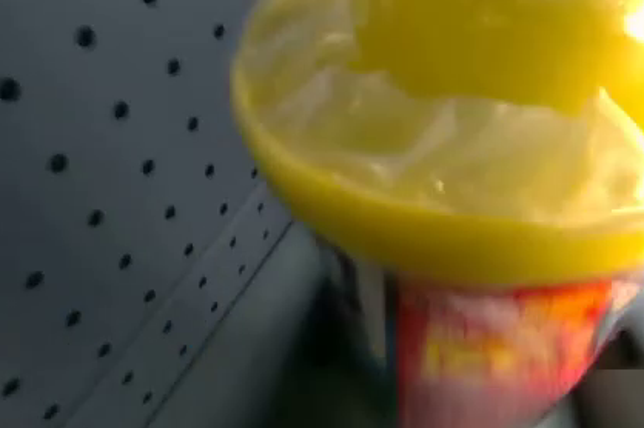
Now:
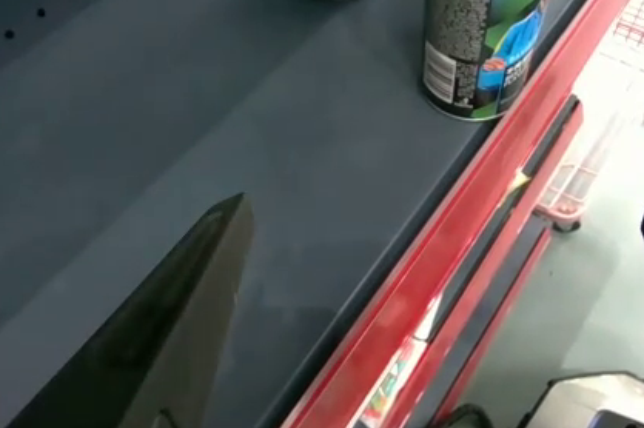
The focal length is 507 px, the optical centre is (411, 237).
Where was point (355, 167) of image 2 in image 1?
out of view
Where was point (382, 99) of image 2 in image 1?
out of view
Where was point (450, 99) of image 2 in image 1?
out of view
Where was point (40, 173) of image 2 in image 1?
out of view
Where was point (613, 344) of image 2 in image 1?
out of view
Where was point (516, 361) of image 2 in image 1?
out of view
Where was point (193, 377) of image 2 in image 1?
on the gripper
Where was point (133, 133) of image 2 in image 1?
out of view
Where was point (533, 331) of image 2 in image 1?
out of view
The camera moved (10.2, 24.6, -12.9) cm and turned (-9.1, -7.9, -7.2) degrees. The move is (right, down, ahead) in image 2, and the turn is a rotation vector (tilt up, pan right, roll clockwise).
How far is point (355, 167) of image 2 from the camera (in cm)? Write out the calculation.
Same point in image 1: out of view, so can't triangulate
Estimated depth ≈ 29.4 cm
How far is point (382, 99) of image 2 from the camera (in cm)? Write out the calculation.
Same point in image 1: out of view, so can't triangulate
Estimated depth ≈ 31.8 cm
